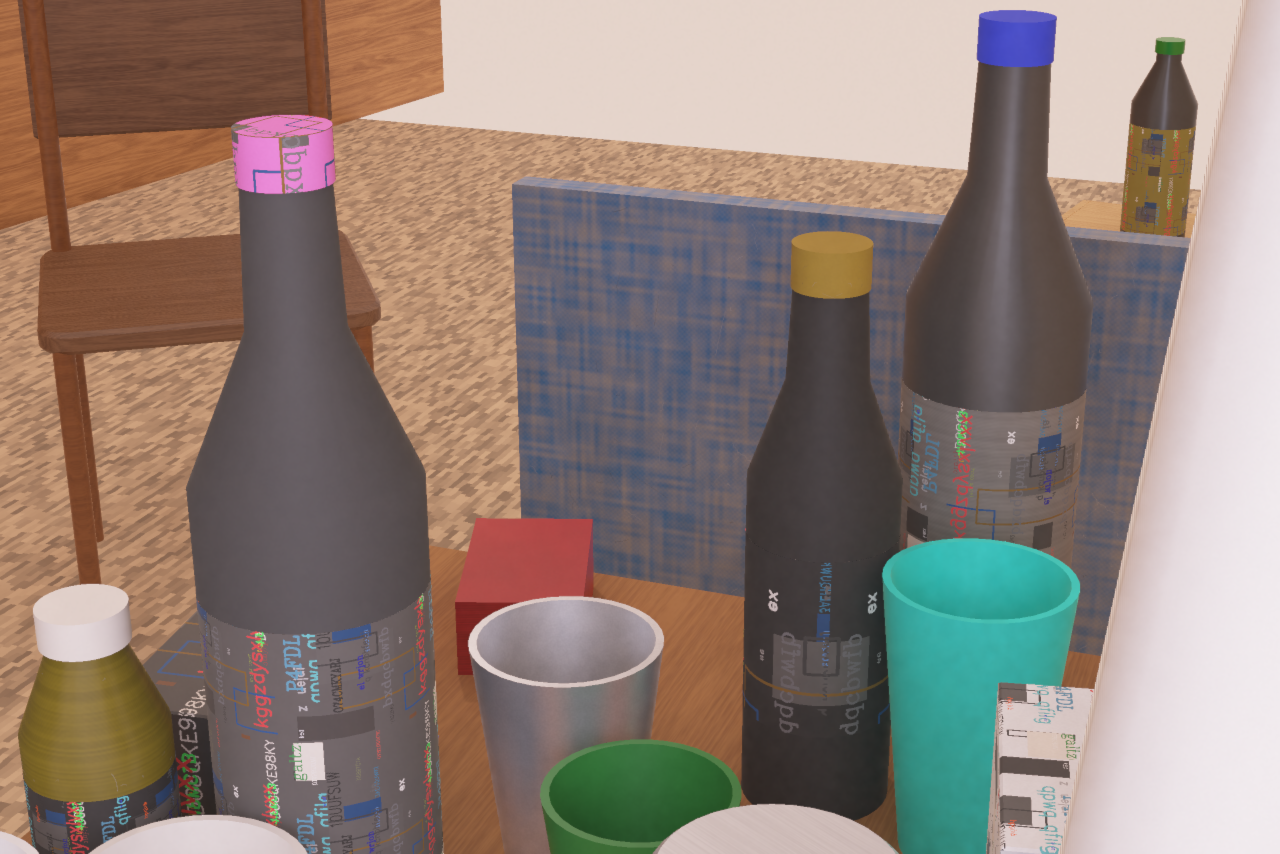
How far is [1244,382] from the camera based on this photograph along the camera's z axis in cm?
33.3

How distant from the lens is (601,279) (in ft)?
3.793

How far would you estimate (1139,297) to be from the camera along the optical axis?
1.044 meters

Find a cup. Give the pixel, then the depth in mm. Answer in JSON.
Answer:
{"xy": [964, 673], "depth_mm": 699}

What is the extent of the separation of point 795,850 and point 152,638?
91.23 inches

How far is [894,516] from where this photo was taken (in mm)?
742

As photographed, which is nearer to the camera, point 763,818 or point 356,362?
point 763,818

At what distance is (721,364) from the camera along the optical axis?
3.763ft

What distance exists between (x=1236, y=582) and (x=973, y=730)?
0.376m

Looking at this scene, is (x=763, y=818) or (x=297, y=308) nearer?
(x=763, y=818)

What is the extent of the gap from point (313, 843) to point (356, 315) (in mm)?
1966

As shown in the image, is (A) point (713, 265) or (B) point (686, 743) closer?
(B) point (686, 743)

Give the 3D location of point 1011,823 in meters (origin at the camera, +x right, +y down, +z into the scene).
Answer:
(0.097, 0.103, 0.510)

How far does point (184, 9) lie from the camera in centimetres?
275.2

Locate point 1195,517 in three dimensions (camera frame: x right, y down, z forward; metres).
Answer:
(0.098, 0.016, 0.346)

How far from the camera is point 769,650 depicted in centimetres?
75.7

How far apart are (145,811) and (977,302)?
0.368 m

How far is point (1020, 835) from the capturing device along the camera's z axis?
50.4 cm
